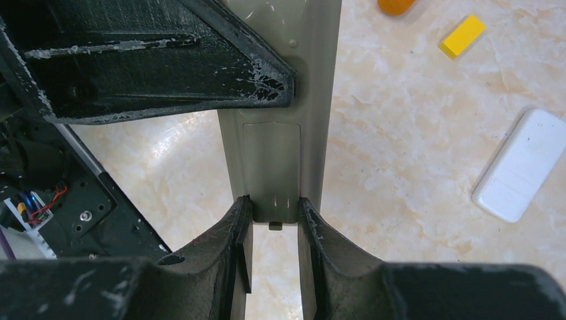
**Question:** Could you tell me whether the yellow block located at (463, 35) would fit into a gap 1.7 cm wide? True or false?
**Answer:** False.

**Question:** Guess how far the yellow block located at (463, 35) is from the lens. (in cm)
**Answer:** Roughly 34.7 cm.

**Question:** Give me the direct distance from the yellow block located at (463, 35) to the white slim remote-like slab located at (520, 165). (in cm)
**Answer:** Roughly 16.8 cm.

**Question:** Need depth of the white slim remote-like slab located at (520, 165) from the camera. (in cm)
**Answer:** Roughly 33.1 cm.

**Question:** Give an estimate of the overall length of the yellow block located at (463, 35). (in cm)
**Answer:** Roughly 5.6 cm.

